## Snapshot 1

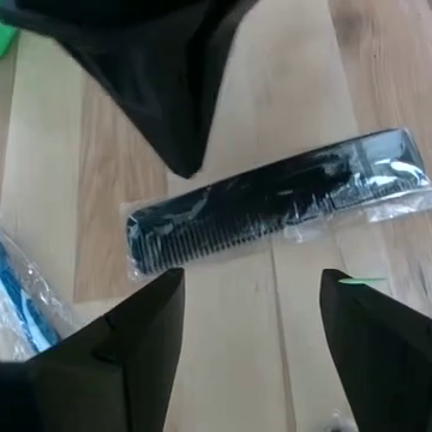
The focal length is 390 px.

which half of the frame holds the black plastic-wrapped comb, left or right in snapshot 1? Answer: Right
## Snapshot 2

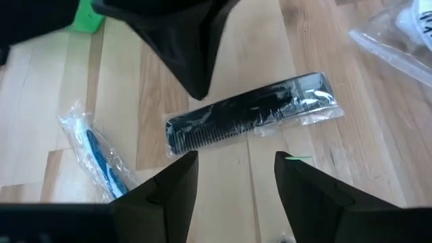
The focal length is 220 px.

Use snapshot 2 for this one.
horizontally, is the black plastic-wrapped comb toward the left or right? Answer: Right
